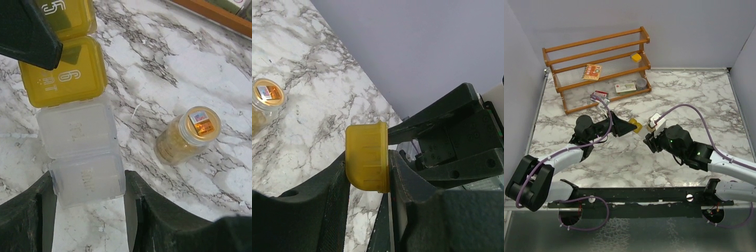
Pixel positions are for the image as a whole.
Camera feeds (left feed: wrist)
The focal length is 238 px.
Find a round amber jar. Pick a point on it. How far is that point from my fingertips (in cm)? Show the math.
Where the fingertips would meet: pixel (91, 174), depth ≈ 14.9 cm
Round amber jar: pixel (188, 135), depth ≈ 23.9 cm
Ahead = object depth − fingertip depth = 23.9 − 14.9 = 9.0 cm
Right of the fingertips ≈ 9.4 cm
Down from the fingertips ≈ -2.8 cm
Total distance = √(ahead² + right² + down²) = √(9.0² + 9.4² + (-2.8)²) = 13.3 cm
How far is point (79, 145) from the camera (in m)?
0.13
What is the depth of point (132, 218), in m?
0.11
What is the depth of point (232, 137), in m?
0.34
